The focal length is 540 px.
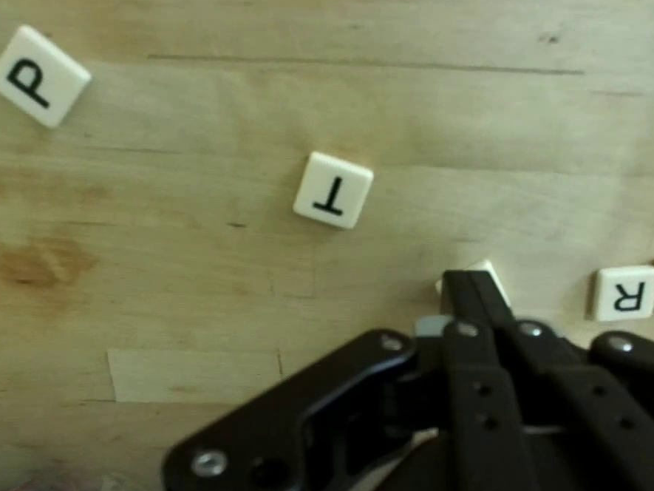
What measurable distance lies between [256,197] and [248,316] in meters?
0.04

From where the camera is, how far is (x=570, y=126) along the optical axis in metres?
0.15

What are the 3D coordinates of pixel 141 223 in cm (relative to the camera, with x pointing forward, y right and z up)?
(16.7, -5.5, 0.6)

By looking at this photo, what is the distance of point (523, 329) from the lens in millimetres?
125

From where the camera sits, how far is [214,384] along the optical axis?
195 millimetres

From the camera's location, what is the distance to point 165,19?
14.0cm

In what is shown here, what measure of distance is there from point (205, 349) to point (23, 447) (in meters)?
0.09

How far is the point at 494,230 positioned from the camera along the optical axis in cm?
16.2

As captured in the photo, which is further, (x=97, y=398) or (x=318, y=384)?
(x=97, y=398)

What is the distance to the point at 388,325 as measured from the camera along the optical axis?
0.591 ft

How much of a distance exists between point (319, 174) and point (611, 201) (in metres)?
0.09

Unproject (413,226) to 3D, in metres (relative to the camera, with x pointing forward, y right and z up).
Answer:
(0.163, 0.026, 0.006)

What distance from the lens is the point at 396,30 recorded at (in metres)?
0.14

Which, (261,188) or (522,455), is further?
(261,188)

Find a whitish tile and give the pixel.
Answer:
[497, 280]

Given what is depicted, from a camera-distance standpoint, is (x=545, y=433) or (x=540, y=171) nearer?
(x=545, y=433)

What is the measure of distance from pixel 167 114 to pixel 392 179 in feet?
0.21

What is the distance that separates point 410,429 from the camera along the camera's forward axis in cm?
12.4
